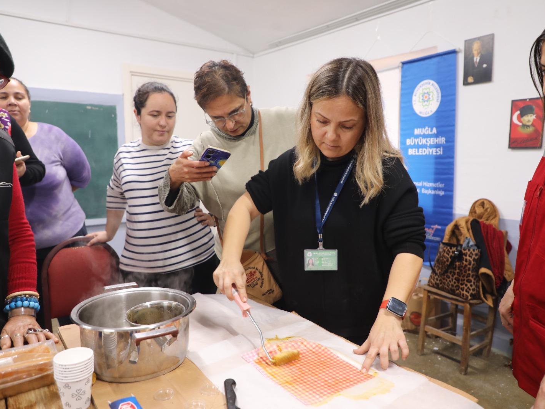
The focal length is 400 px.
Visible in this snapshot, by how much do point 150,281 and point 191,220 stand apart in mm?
397

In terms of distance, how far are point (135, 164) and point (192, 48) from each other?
11.2 ft

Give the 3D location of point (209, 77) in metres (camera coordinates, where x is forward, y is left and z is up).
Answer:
(1.68, 0.26, 0.53)

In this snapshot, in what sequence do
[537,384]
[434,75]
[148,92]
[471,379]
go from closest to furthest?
[537,384] < [148,92] < [471,379] < [434,75]

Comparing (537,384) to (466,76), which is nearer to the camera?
(537,384)

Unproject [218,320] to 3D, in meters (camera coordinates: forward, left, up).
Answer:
(1.39, 0.19, -0.40)

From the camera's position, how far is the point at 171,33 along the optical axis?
193 inches

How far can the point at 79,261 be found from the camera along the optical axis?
205 centimetres

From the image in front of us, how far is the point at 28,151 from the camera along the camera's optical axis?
2279mm

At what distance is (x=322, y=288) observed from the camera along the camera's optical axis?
1.39m

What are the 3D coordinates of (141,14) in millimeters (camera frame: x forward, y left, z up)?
(4656, 1506, 2187)

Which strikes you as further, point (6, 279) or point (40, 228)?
point (40, 228)

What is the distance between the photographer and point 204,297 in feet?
5.28

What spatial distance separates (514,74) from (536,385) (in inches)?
99.9

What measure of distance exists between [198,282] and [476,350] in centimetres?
245

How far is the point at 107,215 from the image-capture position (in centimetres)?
241

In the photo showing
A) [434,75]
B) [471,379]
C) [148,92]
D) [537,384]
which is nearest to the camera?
[537,384]

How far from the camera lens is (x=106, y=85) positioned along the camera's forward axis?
4.53 meters

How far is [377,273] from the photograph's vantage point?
133cm

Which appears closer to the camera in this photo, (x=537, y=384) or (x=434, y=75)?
(x=537, y=384)

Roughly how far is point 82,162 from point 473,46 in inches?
123

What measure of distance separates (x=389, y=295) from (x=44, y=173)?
213 cm

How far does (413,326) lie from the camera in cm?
365
